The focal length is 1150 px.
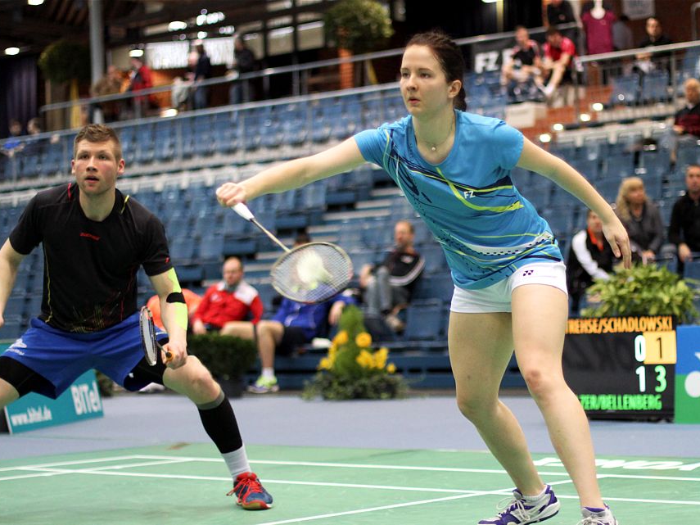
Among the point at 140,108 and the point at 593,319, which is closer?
the point at 593,319

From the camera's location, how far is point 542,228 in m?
4.64

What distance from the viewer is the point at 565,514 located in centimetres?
538

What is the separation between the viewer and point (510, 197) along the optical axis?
453cm

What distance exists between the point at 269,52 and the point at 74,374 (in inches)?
959

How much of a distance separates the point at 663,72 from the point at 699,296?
18.2ft

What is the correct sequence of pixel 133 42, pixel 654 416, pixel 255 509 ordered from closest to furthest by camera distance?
pixel 255 509
pixel 654 416
pixel 133 42

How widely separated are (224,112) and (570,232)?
8522mm

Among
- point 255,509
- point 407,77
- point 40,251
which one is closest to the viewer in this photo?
point 407,77

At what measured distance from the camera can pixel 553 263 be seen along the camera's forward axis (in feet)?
14.8

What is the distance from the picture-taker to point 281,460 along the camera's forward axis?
8052mm

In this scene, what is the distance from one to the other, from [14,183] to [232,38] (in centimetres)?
793

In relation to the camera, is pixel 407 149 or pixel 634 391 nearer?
pixel 407 149

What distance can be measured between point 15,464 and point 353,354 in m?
5.17

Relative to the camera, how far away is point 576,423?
4150mm

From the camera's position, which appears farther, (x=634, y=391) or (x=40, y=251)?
(x=40, y=251)

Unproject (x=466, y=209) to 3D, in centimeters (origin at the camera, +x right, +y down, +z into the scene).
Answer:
(45, -21, 449)

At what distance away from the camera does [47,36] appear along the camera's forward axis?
31949 millimetres

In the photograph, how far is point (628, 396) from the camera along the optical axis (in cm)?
958

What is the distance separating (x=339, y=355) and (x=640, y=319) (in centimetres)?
413

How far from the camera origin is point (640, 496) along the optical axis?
230 inches

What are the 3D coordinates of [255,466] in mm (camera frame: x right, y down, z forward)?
(-636, 1377, 7750)

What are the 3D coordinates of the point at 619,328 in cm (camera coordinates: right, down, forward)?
(227, 56, 969)
